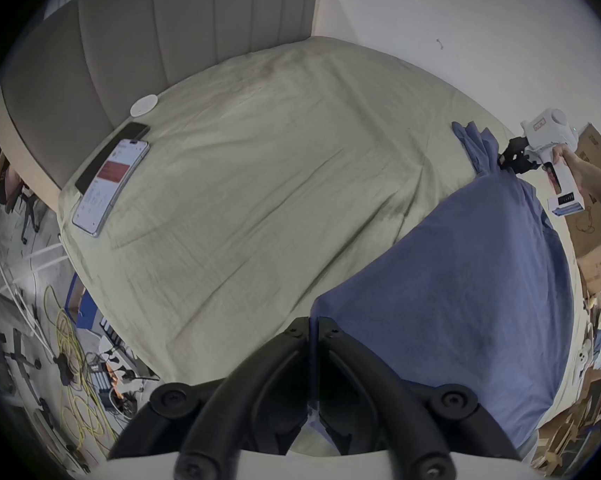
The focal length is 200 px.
- Tell me how far into the scene pixel (396, 298) sits, measured from the camera. Measure in cm.
- Approximately 15.5 centimetres.
- Need the closer of pixel (224, 341) and pixel (285, 152) to the camera.
- Pixel (224, 341).
- How far from the camera would you say pixel (329, 88) is, in cm?
- Approximately 30.1 centimetres.
- Which sits further from the lens, pixel (394, 71) or pixel (381, 113)?
- Pixel (394, 71).
- What distance separates pixel (247, 102) from the camera, in cm?
- Approximately 26.4 centimetres.
- Estimate the distance that separates pixel (394, 71) and pixel (329, 88). Measure in cm.
- Approximately 37.9 centimetres.
